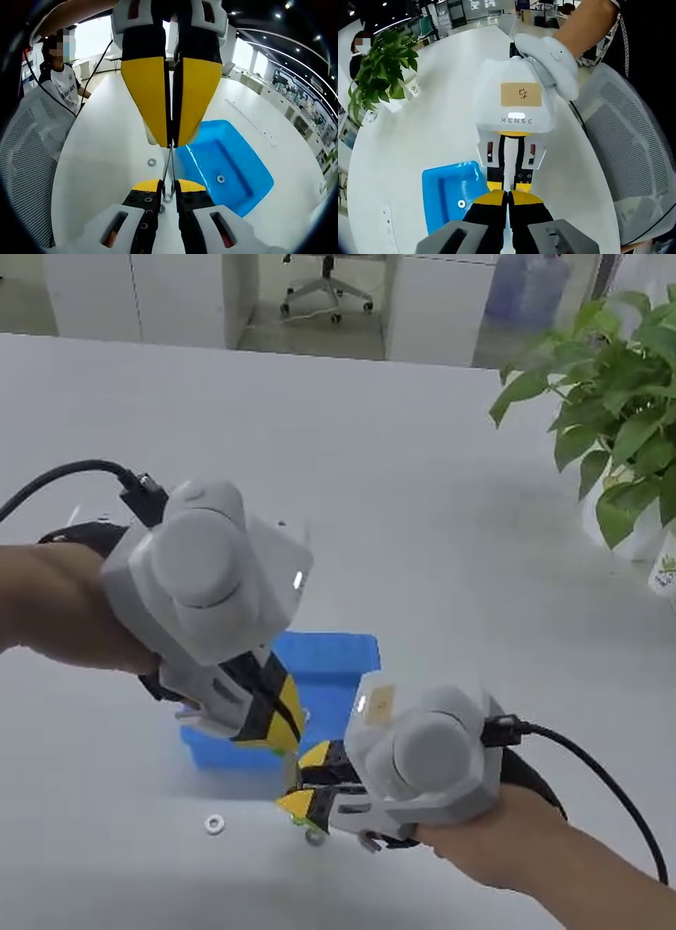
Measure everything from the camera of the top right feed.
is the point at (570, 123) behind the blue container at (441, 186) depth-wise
yes
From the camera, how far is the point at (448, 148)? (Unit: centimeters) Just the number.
28.6
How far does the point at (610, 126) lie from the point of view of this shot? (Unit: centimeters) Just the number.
24.4
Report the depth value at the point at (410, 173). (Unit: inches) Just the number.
9.9
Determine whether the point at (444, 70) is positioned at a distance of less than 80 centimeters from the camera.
yes
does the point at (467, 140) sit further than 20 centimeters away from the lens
yes
